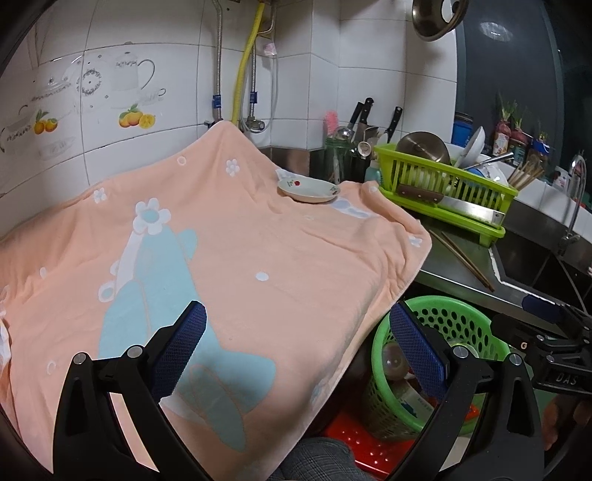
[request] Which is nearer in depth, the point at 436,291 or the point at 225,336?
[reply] the point at 225,336
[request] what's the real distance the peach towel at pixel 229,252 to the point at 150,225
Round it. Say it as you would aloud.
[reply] twenty-three centimetres
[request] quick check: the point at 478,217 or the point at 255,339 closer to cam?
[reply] the point at 255,339
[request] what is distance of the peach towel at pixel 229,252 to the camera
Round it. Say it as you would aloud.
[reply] forty centimetres
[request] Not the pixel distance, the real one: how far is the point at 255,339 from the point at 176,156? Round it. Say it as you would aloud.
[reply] fifty centimetres
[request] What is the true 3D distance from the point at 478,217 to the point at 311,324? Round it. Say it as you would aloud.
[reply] fifty centimetres
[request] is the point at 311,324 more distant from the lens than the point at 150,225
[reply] no
